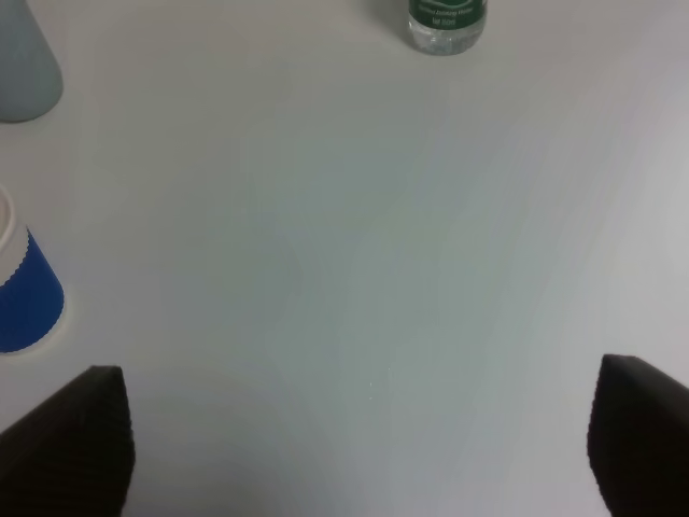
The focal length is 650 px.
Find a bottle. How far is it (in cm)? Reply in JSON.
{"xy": [446, 27], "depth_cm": 49.6}
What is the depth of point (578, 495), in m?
0.313
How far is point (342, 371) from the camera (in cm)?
35.2
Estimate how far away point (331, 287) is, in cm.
38.5
